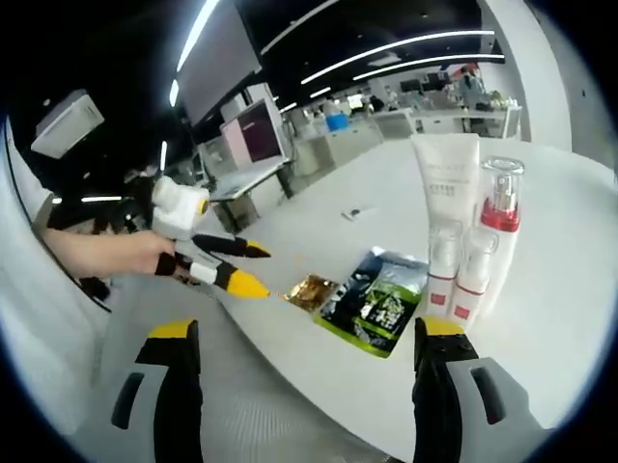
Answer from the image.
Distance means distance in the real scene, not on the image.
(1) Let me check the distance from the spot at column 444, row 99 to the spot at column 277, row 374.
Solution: 4568 mm.
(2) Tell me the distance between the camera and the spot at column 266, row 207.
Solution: 1807 mm.
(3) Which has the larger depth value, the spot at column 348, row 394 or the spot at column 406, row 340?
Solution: The spot at column 406, row 340.
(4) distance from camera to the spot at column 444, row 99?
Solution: 2639 mm.
